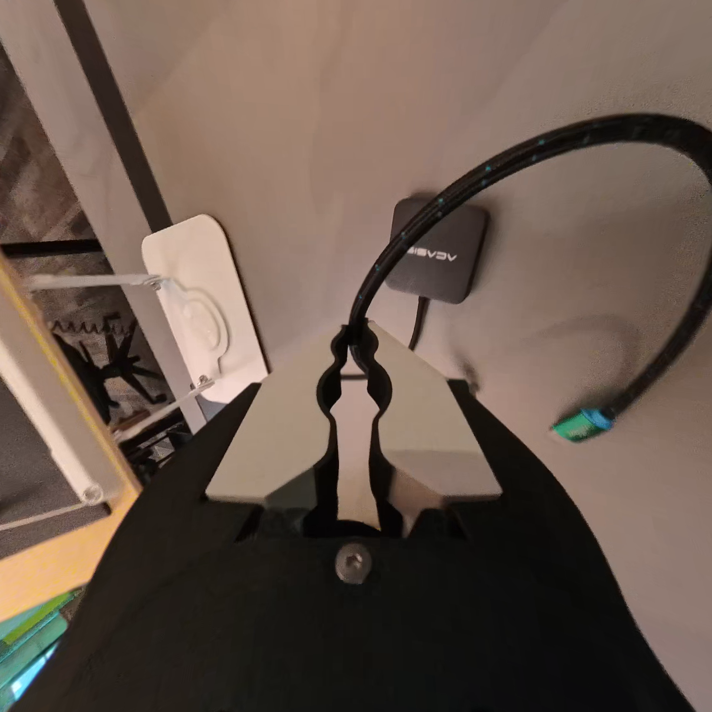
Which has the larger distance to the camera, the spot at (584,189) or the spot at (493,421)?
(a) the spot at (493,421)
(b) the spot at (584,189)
b

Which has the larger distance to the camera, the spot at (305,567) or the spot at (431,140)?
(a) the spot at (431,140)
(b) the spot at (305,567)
a

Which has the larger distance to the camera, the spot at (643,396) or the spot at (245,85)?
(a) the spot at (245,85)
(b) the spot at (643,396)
a

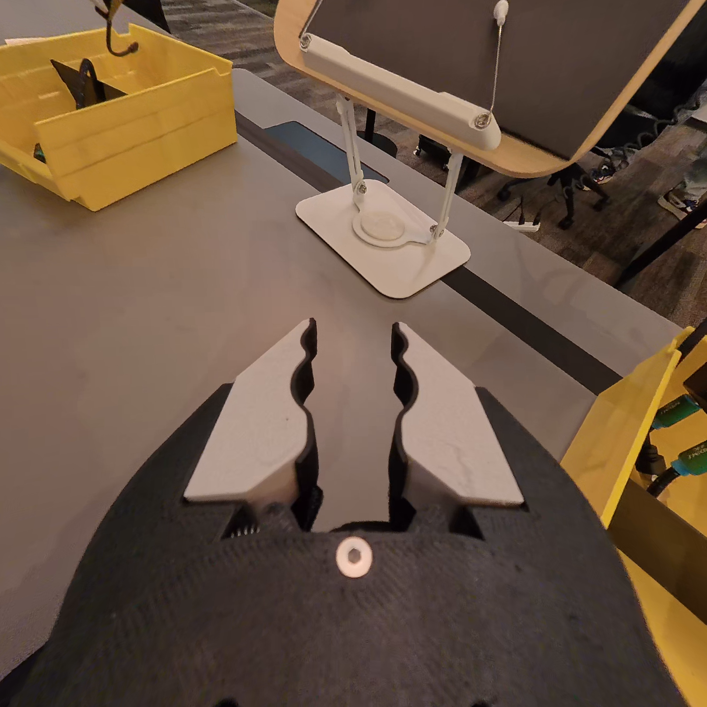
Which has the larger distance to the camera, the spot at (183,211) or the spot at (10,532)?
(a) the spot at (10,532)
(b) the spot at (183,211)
b

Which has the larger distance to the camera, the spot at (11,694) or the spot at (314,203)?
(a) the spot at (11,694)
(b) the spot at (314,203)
b

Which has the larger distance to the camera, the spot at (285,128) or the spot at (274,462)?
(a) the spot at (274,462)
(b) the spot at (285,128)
b

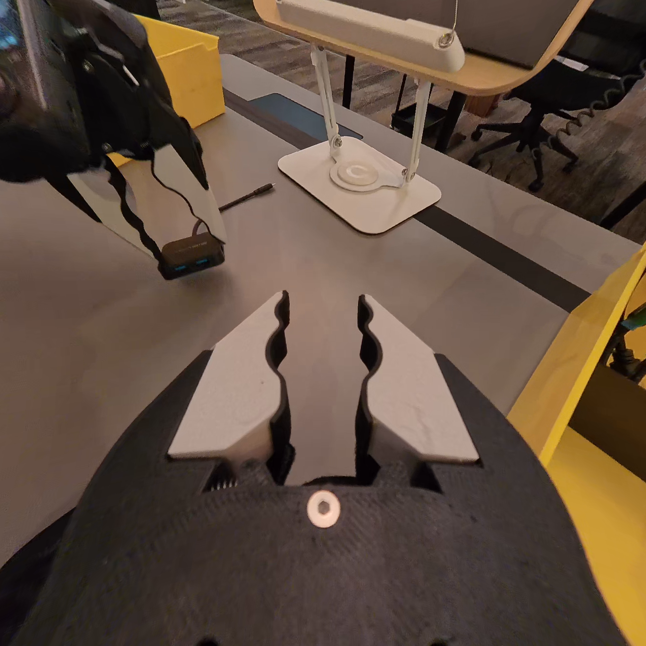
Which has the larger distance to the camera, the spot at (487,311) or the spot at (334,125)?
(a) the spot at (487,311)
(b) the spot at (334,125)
b

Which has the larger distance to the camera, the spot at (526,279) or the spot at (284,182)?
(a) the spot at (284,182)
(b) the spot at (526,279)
a

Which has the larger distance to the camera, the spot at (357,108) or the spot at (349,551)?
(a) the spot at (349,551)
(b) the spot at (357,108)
b

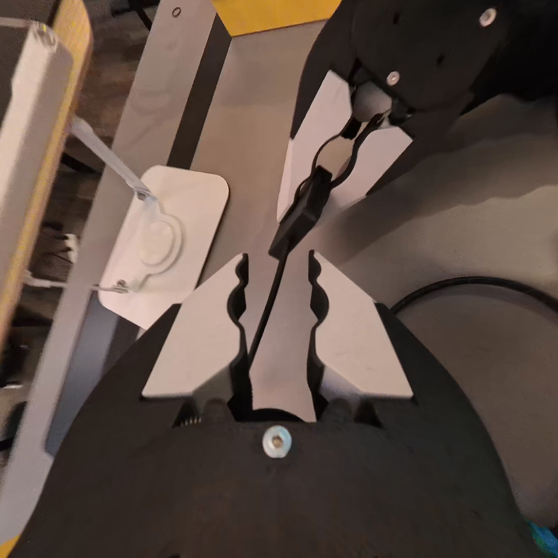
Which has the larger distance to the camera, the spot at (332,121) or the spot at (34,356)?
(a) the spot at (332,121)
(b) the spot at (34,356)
b

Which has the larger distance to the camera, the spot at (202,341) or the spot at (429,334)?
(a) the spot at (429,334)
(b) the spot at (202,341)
a

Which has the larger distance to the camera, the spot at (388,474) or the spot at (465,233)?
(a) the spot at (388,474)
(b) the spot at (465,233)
b

